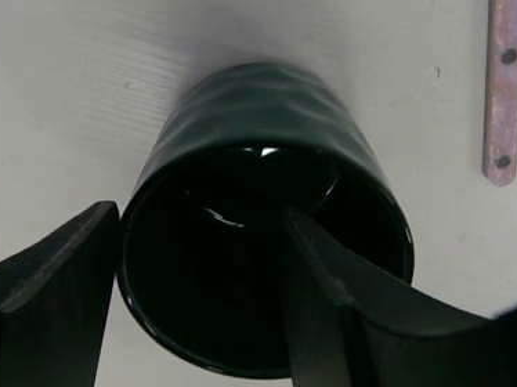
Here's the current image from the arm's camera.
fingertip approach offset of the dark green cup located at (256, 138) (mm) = 10
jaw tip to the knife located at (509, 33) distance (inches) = 5.6
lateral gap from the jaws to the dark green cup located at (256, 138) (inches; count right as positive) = 0.6
